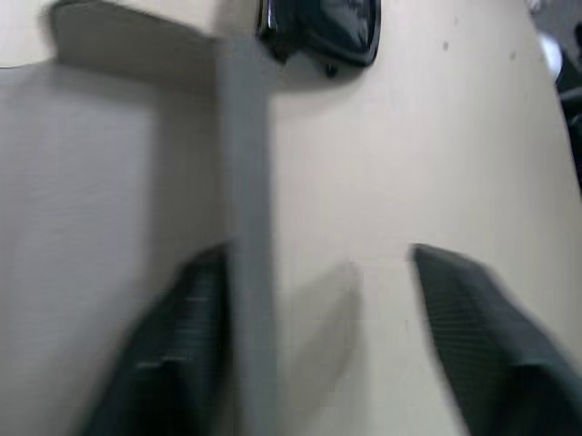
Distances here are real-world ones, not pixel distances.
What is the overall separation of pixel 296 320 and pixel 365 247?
3.2 cm

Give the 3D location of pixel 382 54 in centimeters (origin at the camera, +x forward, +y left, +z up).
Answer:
(14.3, -3.7, 6.8)

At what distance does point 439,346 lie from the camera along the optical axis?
9.3 centimetres

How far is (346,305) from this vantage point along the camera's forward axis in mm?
105

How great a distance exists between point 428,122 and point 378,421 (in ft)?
0.355

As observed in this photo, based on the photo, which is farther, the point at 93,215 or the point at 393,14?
the point at 393,14

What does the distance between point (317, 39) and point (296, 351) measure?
9.7 cm

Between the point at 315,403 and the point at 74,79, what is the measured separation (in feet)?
0.374

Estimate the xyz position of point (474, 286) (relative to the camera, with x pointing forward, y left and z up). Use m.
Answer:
(0.075, -0.039, -0.014)

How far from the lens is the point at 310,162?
11.7cm

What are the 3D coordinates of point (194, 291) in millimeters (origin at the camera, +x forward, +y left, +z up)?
(86, 23, -17)

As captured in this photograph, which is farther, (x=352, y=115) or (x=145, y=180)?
(x=352, y=115)

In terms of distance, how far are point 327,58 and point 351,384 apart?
10.5 centimetres

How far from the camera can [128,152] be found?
0.102 meters

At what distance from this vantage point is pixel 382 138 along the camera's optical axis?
0.130 metres

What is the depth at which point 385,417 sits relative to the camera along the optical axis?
0.098 m

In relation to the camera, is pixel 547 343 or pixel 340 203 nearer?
pixel 547 343

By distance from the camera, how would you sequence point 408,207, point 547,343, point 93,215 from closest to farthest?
point 547,343 < point 93,215 < point 408,207

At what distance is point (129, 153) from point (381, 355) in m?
0.093

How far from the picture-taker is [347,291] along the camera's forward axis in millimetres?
106

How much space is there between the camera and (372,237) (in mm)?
114

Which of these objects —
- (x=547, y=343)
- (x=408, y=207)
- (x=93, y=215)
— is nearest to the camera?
(x=547, y=343)

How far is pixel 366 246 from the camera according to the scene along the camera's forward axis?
0.369 feet
